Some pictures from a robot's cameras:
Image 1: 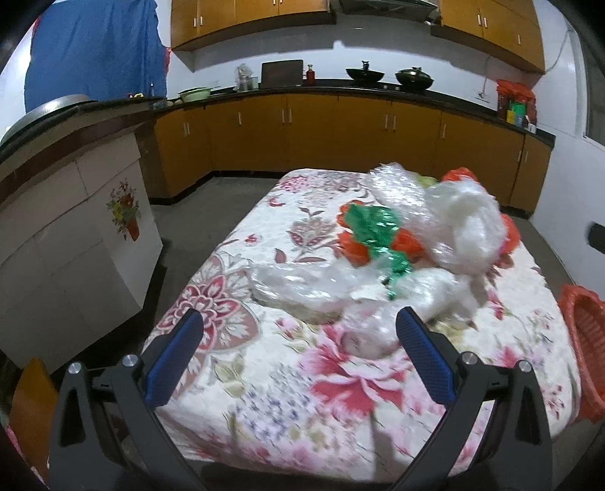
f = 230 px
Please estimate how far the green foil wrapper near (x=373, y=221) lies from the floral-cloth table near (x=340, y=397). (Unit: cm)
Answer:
19 cm
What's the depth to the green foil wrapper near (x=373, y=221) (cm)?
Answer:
27 cm
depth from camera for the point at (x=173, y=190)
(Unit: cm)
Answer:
156 cm
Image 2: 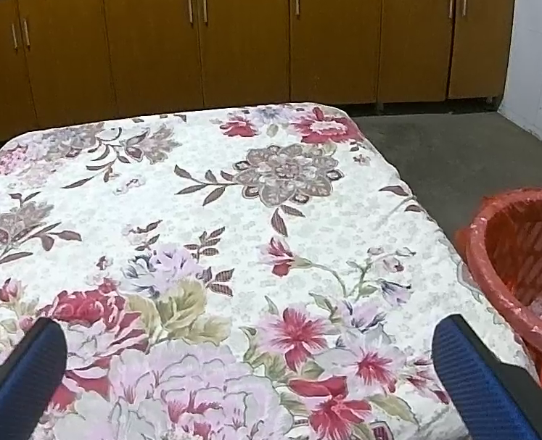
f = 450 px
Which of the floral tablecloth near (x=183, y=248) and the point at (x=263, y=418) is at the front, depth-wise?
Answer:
the point at (x=263, y=418)
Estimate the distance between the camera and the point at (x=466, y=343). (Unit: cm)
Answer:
10 cm
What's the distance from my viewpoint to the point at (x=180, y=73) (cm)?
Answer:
177 cm
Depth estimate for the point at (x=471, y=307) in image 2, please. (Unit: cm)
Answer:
32 cm
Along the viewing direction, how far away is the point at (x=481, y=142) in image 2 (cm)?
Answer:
181 cm
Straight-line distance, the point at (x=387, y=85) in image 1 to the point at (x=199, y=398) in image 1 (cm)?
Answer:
207 cm
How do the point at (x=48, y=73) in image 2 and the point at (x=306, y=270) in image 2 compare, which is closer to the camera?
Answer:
the point at (x=306, y=270) in image 2
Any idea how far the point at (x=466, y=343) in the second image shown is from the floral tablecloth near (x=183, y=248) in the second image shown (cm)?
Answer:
33 cm
